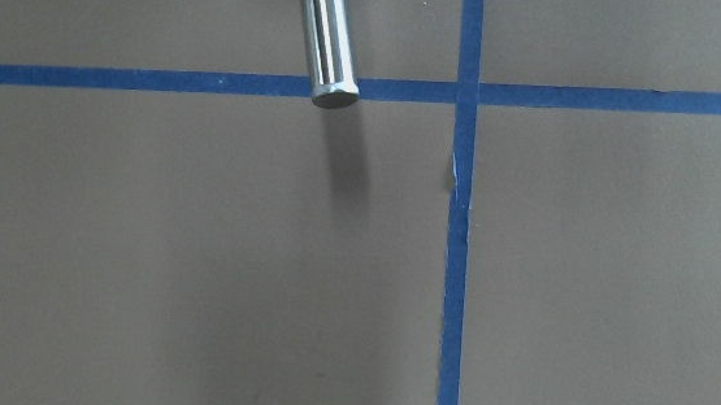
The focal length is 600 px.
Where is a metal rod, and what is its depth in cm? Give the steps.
Pixel: (326, 35)
Endpoints: (305, 24), (345, 19)
Size in the image = √((345 − 305)² + (24 − 19)²) = 40 px
True size ≈ 1.6 cm
Depth = focal length × true size ÷ size in the image = 600 × 1.6 ÷ 40 = 24.0 cm
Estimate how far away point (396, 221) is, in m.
0.288
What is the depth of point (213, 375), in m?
0.295
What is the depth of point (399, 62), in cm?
28.6
